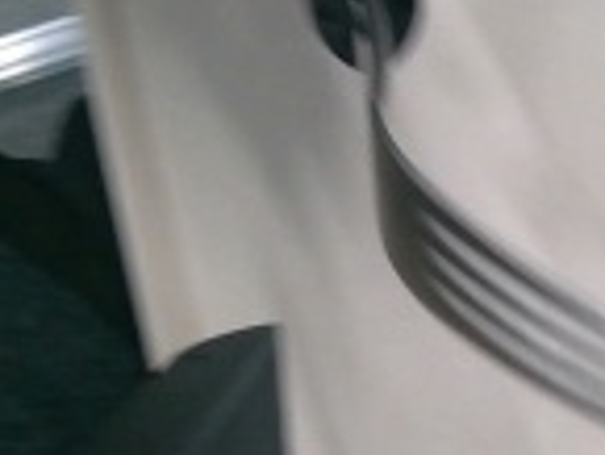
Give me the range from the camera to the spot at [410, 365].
20.7 cm
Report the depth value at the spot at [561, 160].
23.1 cm
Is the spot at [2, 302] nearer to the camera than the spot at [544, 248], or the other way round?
the spot at [544, 248]
